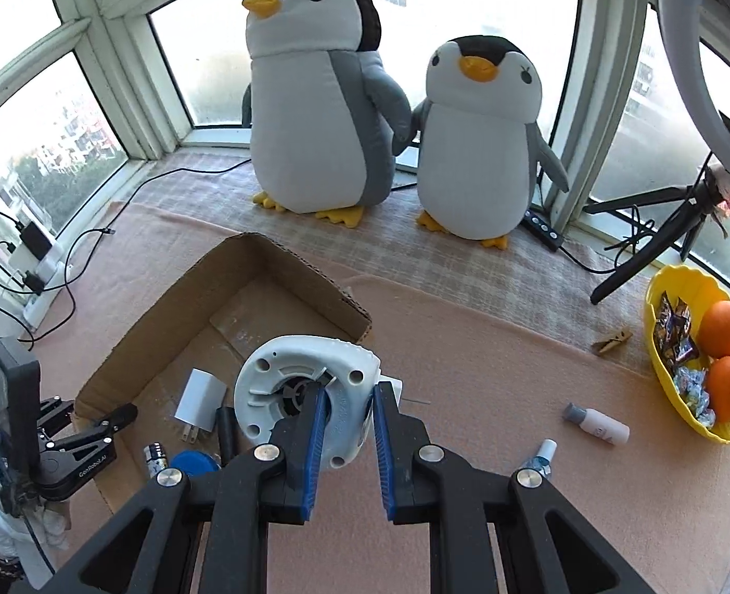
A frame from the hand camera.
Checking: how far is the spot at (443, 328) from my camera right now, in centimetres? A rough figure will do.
29 cm

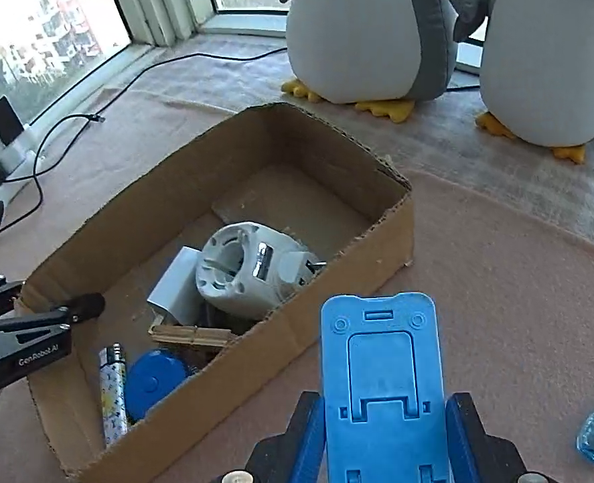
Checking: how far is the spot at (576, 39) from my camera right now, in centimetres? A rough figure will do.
23 cm

